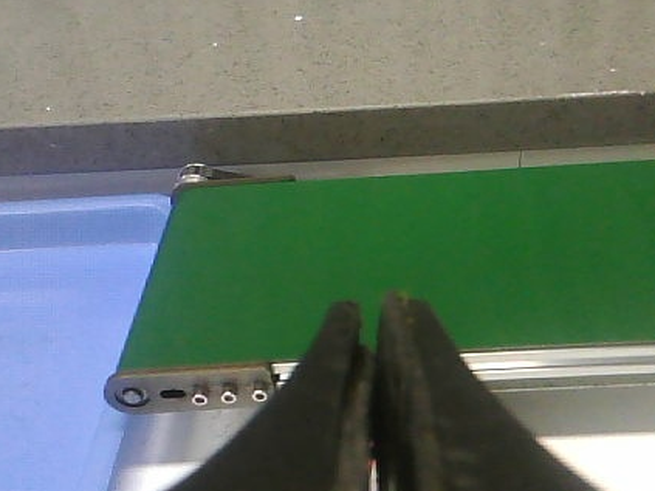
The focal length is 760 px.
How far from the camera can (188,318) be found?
1.341 ft

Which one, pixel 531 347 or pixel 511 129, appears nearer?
pixel 531 347

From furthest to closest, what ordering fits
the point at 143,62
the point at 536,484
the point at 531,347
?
the point at 143,62 > the point at 531,347 > the point at 536,484

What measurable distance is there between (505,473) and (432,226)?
1.217 feet

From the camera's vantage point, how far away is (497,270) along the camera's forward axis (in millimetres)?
407

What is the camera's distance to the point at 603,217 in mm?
430

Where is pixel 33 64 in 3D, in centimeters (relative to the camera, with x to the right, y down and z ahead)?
(-22.9, -14.2, 60.6)

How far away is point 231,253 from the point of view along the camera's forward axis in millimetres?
444

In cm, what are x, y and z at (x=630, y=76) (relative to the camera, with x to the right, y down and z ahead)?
(20.9, -11.6, 50.4)

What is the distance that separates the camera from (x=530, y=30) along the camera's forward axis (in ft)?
1.890

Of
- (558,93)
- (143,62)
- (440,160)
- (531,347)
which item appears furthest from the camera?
(143,62)

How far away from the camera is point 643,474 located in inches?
15.24

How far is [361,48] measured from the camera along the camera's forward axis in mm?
579

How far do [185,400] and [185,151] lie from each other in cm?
20.9

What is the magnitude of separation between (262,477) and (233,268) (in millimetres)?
363

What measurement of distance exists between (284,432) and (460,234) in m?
0.361

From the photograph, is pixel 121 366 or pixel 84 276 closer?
pixel 121 366

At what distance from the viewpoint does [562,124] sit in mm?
507

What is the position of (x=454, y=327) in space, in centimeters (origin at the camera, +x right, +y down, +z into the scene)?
(6.4, 4.1, 38.1)

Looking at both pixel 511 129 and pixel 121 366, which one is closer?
pixel 121 366

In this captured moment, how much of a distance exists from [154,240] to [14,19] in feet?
0.900

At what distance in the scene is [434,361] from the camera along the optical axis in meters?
0.098
